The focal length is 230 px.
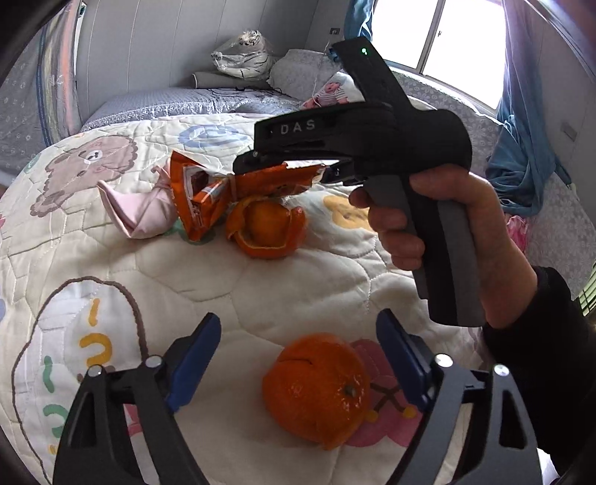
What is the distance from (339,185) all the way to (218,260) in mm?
174

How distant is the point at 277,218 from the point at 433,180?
114 millimetres

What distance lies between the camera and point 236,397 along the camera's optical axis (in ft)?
0.336

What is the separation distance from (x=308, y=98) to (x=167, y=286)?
170.5cm

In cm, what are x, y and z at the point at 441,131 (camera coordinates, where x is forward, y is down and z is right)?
(8.7, -6.2, 7.2)

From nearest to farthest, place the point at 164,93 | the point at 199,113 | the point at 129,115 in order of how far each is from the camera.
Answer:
the point at 129,115
the point at 199,113
the point at 164,93

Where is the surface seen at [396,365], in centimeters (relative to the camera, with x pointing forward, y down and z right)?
(8.4, 4.8, 4.3)

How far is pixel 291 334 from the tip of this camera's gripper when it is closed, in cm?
1.7

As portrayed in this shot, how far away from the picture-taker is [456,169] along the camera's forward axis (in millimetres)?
95

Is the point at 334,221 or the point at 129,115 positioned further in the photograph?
the point at 129,115

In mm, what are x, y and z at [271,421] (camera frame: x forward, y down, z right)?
(97, 88, -14)

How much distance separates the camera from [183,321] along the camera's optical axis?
0.125m

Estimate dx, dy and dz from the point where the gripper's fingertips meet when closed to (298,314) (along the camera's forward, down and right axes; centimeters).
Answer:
(1.7, 0.5, 0.0)

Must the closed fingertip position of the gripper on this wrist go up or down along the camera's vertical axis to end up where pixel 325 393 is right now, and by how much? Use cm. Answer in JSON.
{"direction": "down", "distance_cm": 2.5}

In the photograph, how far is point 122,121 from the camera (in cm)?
75.9

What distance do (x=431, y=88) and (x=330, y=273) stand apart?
1337 millimetres

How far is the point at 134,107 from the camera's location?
821 mm

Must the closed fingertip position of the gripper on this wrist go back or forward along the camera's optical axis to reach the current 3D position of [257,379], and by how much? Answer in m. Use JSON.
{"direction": "back", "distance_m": 0.018}

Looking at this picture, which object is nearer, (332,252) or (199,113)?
(332,252)

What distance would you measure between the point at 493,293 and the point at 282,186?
0.173 metres

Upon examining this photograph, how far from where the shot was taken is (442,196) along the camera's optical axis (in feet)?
0.347

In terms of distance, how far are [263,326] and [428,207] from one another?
0.123 m

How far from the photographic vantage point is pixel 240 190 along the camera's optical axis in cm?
18.0

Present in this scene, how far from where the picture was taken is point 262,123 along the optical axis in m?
0.120

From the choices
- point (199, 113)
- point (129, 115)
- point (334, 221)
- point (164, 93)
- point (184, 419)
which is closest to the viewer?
point (184, 419)

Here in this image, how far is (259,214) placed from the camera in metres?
0.176

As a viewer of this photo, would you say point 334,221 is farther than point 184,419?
Yes
